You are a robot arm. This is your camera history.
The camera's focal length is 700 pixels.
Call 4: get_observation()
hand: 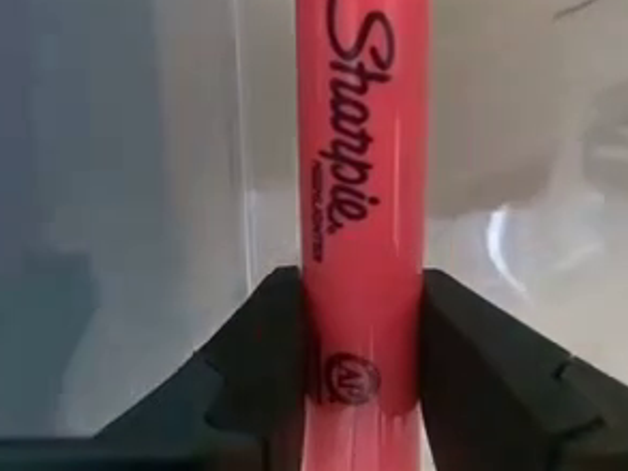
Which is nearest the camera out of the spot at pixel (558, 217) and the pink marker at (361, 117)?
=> The pink marker at (361, 117).
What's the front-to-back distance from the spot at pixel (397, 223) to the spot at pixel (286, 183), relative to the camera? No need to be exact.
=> I'd say 4 centimeters.
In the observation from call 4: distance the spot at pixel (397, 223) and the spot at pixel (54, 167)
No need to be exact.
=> Looks like 8 centimeters.
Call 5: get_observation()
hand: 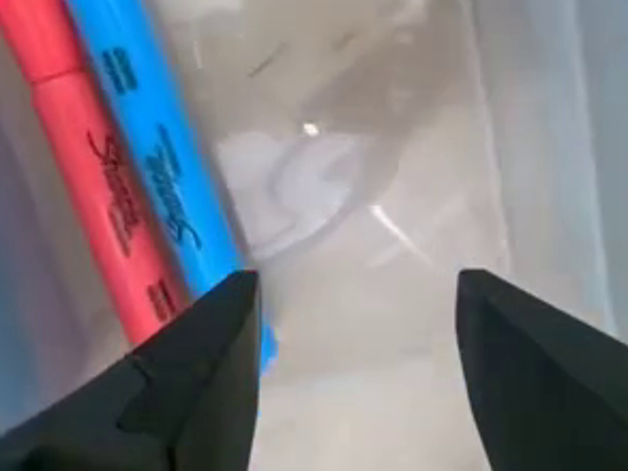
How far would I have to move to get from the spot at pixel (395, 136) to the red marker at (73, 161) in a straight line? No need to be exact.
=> I'd say 9 centimeters.
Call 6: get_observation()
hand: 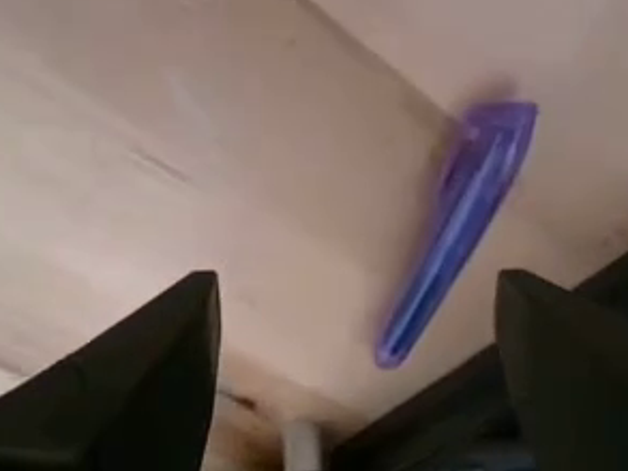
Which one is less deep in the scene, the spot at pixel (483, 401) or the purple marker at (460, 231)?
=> Going with the purple marker at (460, 231).
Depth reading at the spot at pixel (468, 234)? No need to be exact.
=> That's 17 centimeters.
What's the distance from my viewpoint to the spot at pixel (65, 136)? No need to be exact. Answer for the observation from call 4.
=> Roughly 14 centimeters from the viewpoint.
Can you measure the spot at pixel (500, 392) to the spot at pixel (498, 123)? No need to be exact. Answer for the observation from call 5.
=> It comes to 12 centimeters.
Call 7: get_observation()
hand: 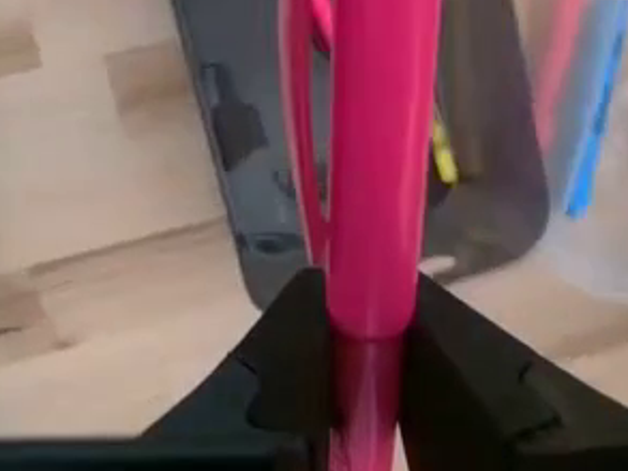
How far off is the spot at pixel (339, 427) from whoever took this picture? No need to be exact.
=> I'd estimate 9 centimeters.
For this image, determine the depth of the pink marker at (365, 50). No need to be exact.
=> It's roughly 7 centimeters from the lens.
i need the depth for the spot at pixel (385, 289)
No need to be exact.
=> The camera is 8 centimeters from the spot at pixel (385, 289).
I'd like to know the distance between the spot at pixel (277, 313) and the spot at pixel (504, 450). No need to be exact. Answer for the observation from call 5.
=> Estimated: 13 centimeters.
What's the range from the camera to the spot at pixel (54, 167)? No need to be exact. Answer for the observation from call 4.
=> About 14 centimeters from the camera.
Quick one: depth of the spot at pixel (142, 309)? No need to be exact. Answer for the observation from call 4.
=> Its depth is about 15 centimeters.
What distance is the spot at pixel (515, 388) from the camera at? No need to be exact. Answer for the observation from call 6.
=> Estimated at 10 centimeters.
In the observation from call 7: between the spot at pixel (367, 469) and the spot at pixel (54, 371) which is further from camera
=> The spot at pixel (54, 371) sits farther back.
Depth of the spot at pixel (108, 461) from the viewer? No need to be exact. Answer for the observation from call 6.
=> Around 6 centimeters.
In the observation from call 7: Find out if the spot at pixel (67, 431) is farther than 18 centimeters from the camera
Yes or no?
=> Yes.
